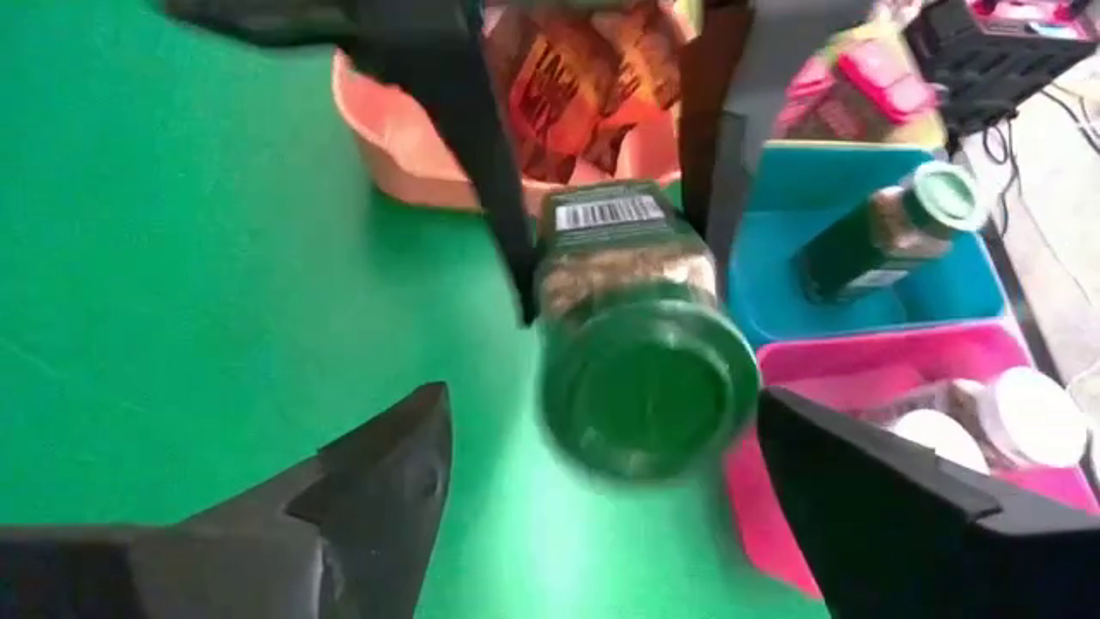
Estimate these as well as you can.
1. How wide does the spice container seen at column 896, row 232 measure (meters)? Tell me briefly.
Probably around 0.05 m.
